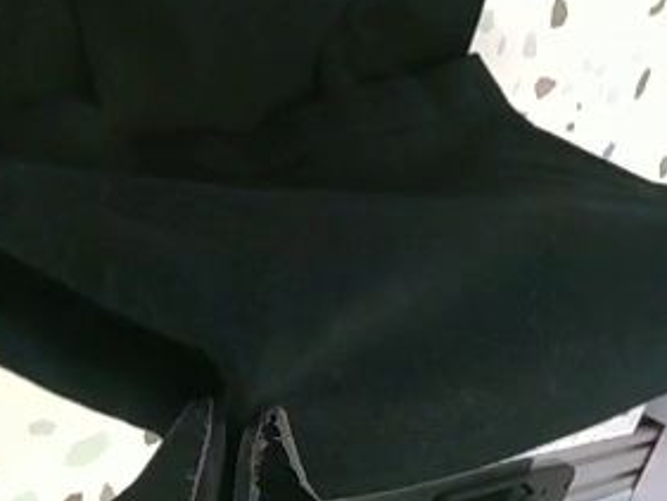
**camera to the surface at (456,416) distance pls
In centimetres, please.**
Approximately 22 centimetres

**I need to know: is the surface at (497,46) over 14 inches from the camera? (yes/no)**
Yes

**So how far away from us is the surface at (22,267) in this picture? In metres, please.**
Approximately 0.24 metres

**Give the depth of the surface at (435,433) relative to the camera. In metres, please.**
Approximately 0.21 metres

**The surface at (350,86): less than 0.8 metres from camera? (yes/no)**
Yes

